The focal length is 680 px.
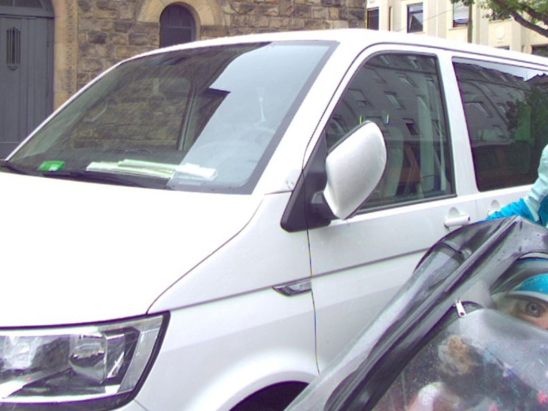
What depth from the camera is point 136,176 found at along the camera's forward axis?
2241mm

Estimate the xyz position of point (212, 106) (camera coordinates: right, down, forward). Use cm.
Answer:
(-37, -57, 401)

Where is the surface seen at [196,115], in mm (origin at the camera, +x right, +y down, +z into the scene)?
(-457, -515, 3967)

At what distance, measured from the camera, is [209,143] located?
105 inches

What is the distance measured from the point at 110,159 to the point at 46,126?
638 millimetres

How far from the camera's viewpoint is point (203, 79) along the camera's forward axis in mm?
3897

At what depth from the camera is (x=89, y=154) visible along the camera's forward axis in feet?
9.76

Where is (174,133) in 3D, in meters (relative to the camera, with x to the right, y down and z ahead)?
(-0.60, -0.42, 4.03)

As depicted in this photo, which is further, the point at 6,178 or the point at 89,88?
the point at 89,88

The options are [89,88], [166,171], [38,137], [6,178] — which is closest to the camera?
[166,171]

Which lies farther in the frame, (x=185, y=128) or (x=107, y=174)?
(x=185, y=128)

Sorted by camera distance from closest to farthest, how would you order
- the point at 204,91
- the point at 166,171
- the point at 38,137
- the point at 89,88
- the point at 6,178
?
the point at 166,171
the point at 6,178
the point at 38,137
the point at 89,88
the point at 204,91

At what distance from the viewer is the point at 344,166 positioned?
3.34 meters

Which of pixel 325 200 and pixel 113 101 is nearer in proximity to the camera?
pixel 113 101

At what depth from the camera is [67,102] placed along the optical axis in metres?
3.38

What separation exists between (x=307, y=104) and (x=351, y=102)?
24cm

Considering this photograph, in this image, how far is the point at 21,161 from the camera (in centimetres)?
277

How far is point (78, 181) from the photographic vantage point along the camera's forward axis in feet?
7.30

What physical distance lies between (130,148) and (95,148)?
0.47 meters

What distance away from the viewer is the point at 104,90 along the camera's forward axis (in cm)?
344

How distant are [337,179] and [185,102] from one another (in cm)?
124

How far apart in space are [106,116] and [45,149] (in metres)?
0.34

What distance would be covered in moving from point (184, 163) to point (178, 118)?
175 cm
